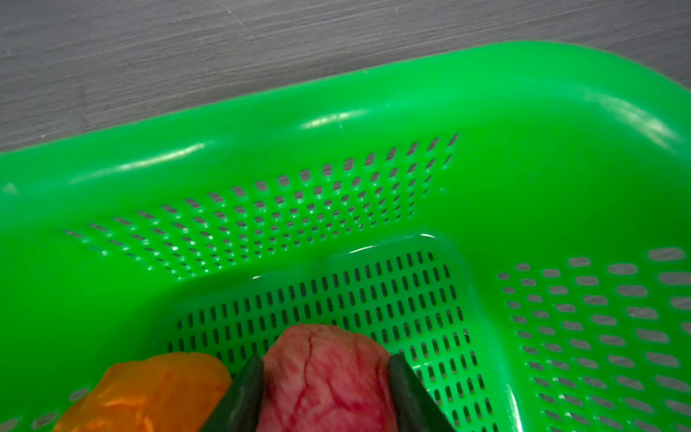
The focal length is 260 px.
the round orange fruit @ (145,398) camera depth ... 3.3 inches
the round orange fruit @ (145,398) to the small bumpy red fruit @ (325,398) straight line ... 2.5 inches
viewer distance to the green perforated plastic basket @ (332,106) ... 2.8 inches
estimated depth of the small bumpy red fruit @ (325,398) ... 3.1 inches
viewer distance to point (582,24) ... 7.8 inches
point (484,168) distance to camera ... 4.2 inches
